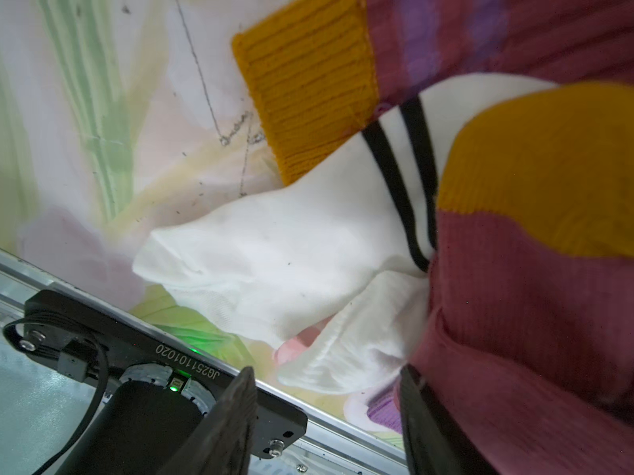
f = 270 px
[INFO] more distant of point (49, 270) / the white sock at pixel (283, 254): point (49, 270)
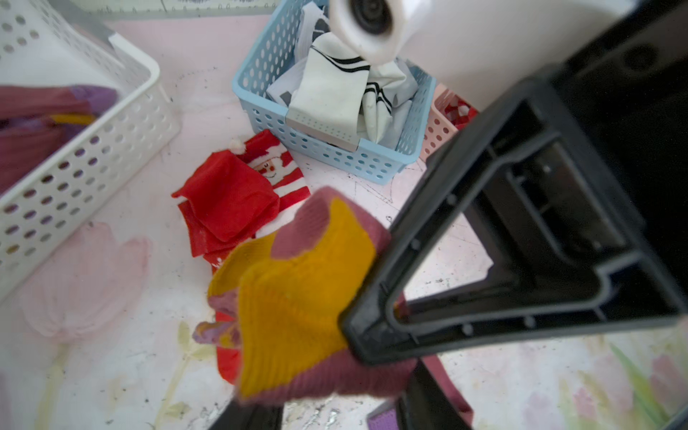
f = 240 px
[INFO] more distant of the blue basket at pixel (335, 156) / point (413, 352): the blue basket at pixel (335, 156)
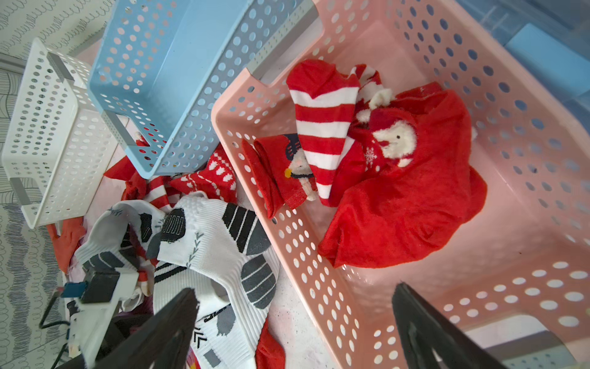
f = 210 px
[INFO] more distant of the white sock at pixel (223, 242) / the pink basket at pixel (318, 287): the white sock
